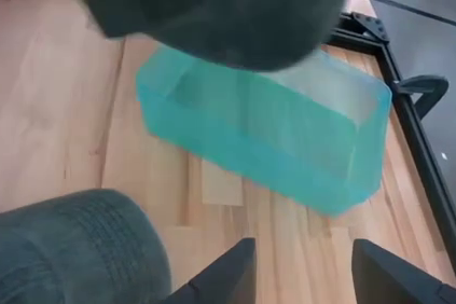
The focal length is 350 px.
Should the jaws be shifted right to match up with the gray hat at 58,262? Nope.
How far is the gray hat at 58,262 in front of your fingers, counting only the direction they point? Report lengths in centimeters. 11
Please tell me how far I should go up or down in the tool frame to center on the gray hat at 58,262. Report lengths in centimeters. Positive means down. 7
